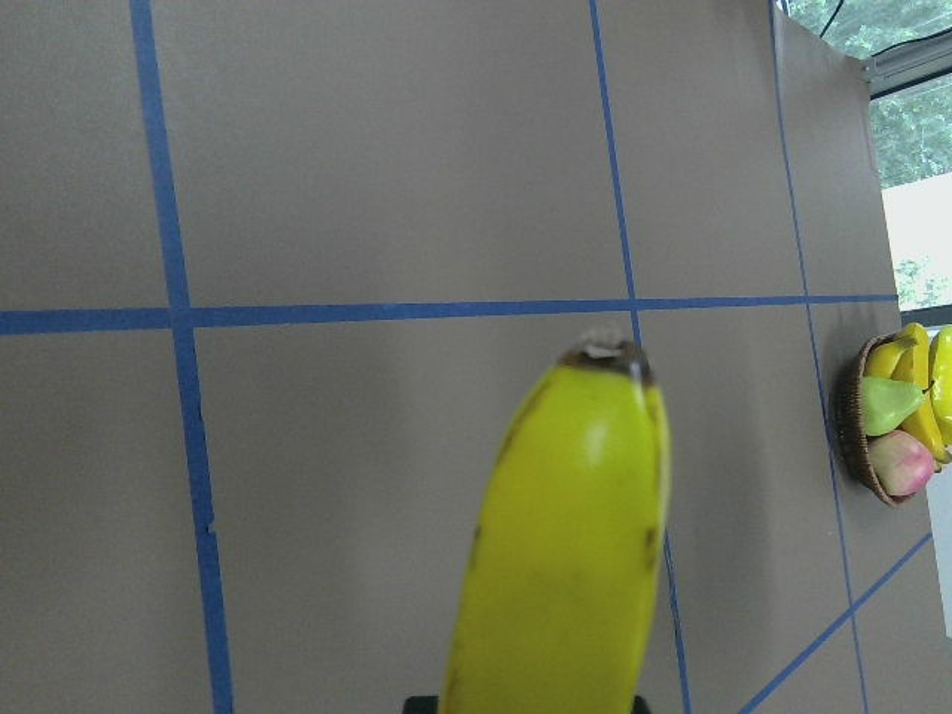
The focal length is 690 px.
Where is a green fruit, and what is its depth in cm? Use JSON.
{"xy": [887, 400], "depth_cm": 86.7}
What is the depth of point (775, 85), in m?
0.89
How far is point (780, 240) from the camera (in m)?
0.84
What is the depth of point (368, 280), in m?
0.41
